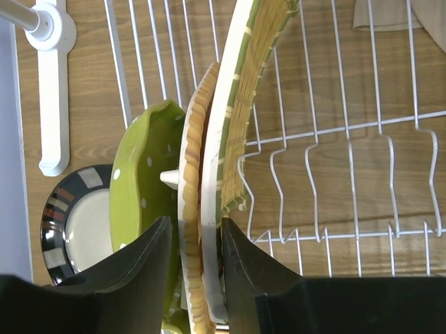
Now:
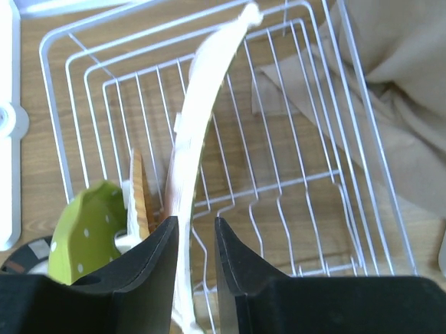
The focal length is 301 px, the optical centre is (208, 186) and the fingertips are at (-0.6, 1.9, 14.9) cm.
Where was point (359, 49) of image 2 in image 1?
out of view
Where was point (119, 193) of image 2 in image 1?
[182, 119]
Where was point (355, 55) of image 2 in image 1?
out of view
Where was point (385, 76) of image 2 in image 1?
out of view
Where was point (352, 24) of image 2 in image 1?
out of view
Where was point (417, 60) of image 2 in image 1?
out of view
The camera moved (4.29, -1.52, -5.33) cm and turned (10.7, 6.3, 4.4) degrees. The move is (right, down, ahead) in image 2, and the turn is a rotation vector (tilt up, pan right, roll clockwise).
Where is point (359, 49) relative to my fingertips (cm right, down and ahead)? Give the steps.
Match in image 1: out of view, so can't triangulate
Estimated depth ≈ 27.4 cm
Right of the camera ≈ 14.0 cm
Down from the camera ≈ -12.6 cm
From the fingertips = (right, down, depth) - fingertips = (14.0, -12.6, 27.4) - (-0.6, 1.9, 14.9) = (14.6, -14.5, 12.5) cm
Between the fingers? no
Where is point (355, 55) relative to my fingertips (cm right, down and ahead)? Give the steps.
Match in image 1: out of view, so can't triangulate
Estimated depth ≈ 26.7 cm
Right of the camera ≈ 13.3 cm
Down from the camera ≈ -11.7 cm
From the fingertips = (right, down, depth) - fingertips = (13.3, -11.7, 26.7) - (-0.6, 1.9, 14.9) = (13.9, -13.6, 11.8) cm
Between the fingers? no
